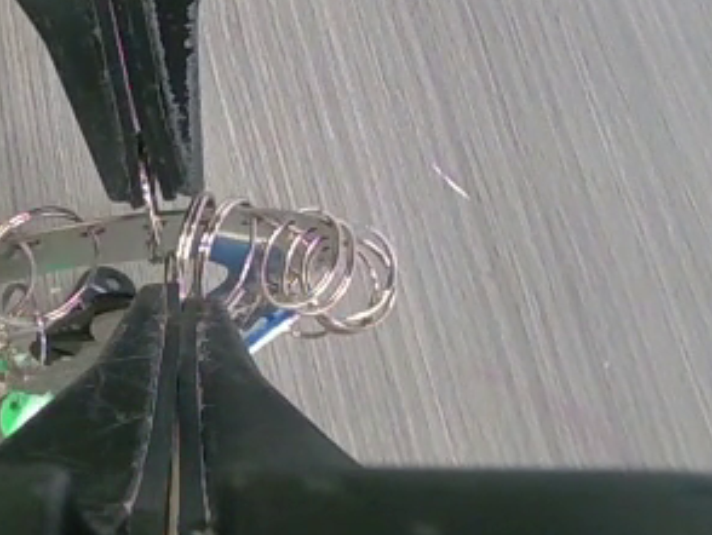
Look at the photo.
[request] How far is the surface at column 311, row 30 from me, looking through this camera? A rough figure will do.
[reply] 44 centimeters, roughly.
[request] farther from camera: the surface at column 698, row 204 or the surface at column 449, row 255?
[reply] That would be the surface at column 698, row 204.
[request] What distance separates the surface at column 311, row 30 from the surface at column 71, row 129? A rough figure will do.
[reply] My estimate is 14 centimeters.
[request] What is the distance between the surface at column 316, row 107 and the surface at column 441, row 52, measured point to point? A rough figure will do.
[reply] The distance is about 9 centimeters.
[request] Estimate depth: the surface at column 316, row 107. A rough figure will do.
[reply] The surface at column 316, row 107 sits about 43 centimeters away.
